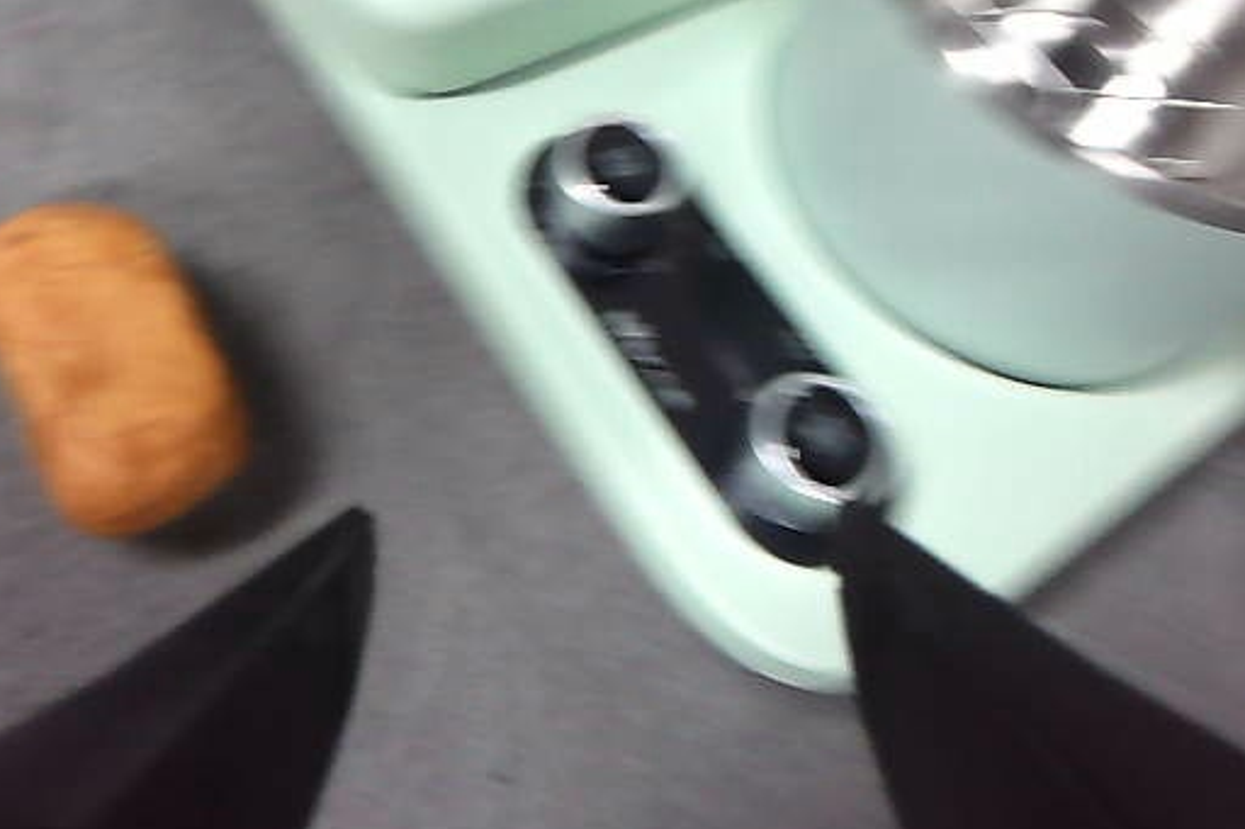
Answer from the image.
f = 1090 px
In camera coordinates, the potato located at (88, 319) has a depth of 26.6 centimetres.
